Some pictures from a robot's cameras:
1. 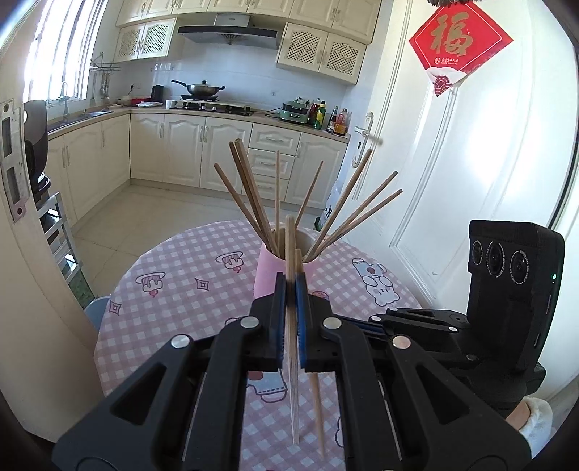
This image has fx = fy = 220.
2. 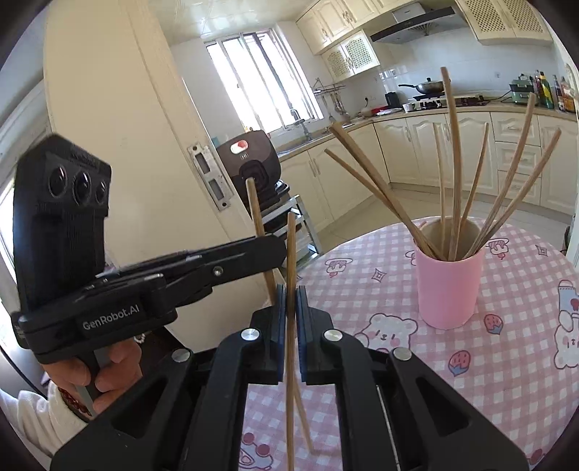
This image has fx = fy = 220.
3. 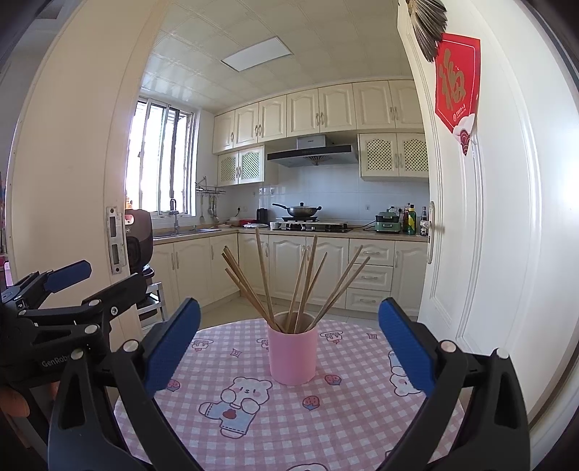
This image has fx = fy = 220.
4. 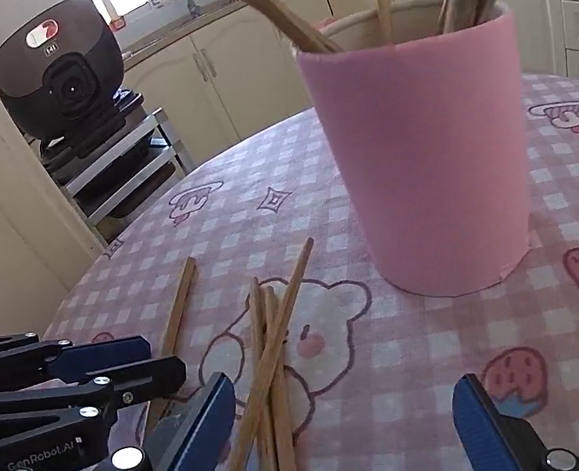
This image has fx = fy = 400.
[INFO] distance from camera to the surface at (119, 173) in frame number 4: 0.863 m
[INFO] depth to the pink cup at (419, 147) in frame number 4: 0.118 m
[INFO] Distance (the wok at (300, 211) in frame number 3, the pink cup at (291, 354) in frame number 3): 2.031 m
